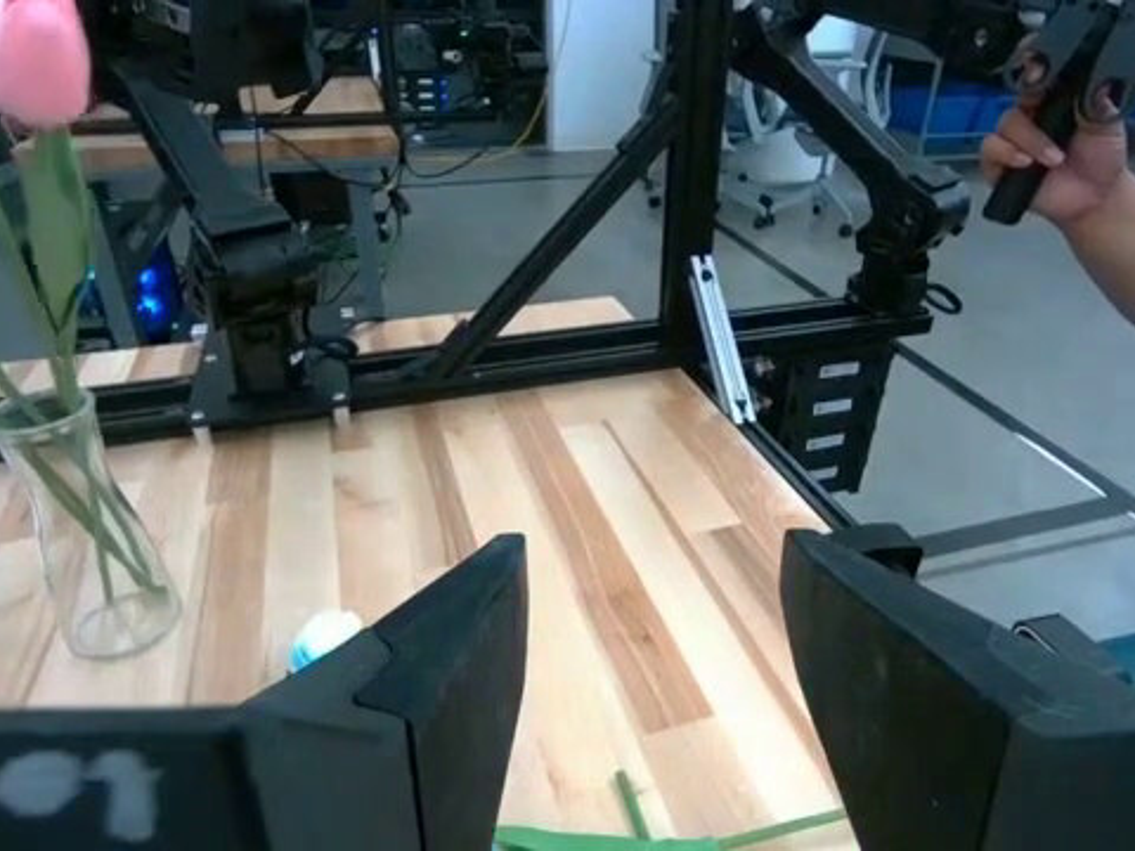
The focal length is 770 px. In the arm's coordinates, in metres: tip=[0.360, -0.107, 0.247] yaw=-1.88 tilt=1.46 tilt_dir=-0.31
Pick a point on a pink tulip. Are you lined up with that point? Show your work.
Pink tulip: pixel (31, 60)
Spot straight below the gripper: below the image
Error right in the image ≈ -0.191 m
Error up in the image ≈ 0.181 m
Image right, in the arm's axes = (cos(yaw), sin(yaw)) = (cos(-1.88), sin(-1.88)) = (-0.304, -0.953)
Image up, in the arm's axes = (-sin(yaw), cos(yaw)) = (0.953, -0.304)
Move = error right × image right + error up × image up = -0.191 × (-0.304, -0.953) + 0.181 × (0.953, -0.304) = (0.231, 0.127) m
Goal = tip + move = (0.360, -0.107) + (0.231, 0.127) = (0.591, 0.020) m
Distance to move = √(0.231² + 0.127²) = 0.264 m
Lined up (within 0.02 m)? 0.264 ≥ 0.02, so no
